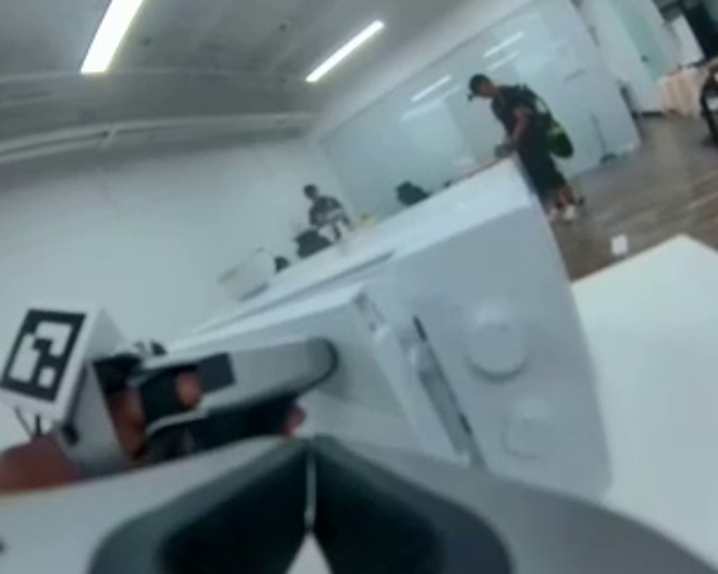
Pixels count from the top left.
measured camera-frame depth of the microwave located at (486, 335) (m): 0.22
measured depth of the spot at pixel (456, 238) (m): 0.21
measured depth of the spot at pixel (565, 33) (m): 3.71
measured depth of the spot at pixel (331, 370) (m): 0.20
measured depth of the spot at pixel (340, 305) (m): 0.20
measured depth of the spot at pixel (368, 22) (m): 4.58
